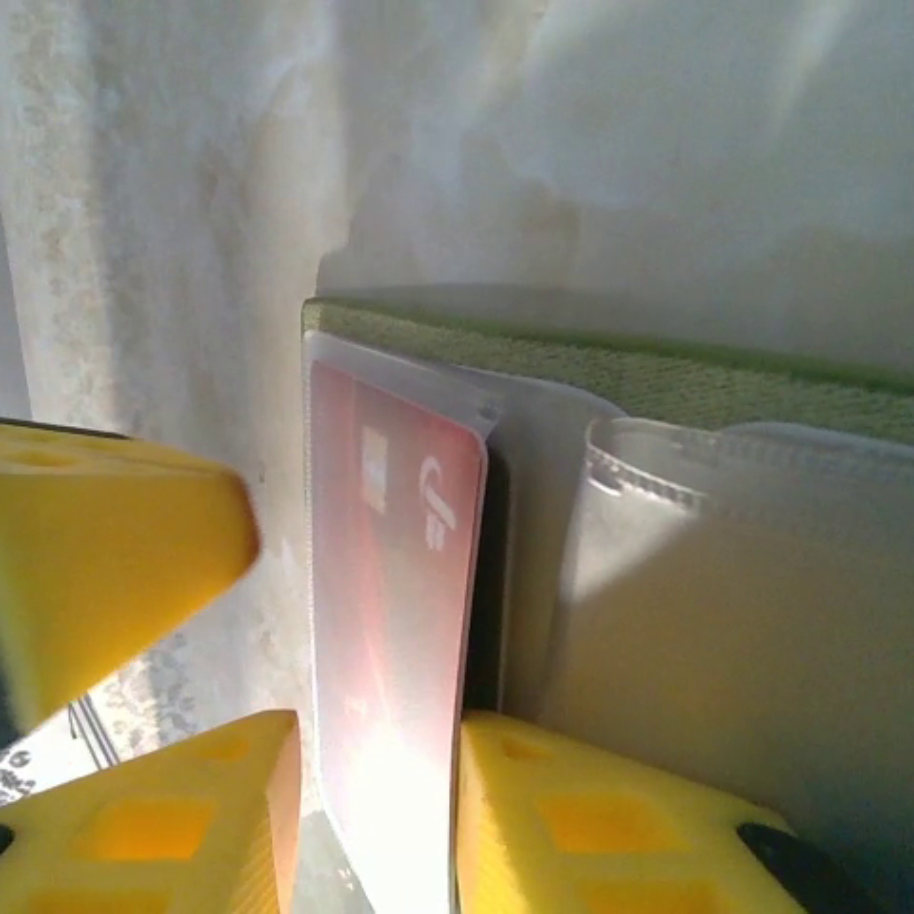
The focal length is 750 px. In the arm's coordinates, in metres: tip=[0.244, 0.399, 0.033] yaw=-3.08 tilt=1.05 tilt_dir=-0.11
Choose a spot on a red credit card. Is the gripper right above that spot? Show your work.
Red credit card: pixel (397, 467)
Where the gripper would land: (436, 725)
Gap right in the image ≈ -0.015 m
Gap up in the image ≈ 0.031 m
Image right, in the arm's axes = (cos(yaw), sin(yaw)) = (cos(-3.08), sin(-3.08)) = (-0.998, -0.062)
Image up, in the arm's axes = (-sin(yaw), cos(yaw)) = (0.062, -0.998)
Move = gap right · image right + gap up · image up = -0.015 · (-0.998, -0.062) + 0.031 · (0.062, -0.998) = (0.017, -0.030) m
New position = tip + move = (0.244, 0.399) + (0.017, -0.030) = (0.261, 0.369) m
Length of the move = √(0.017² + (-0.030)²) = 0.034 m
Lined up (within 0.02 m)? 0.034 ≥ 0.02, so no
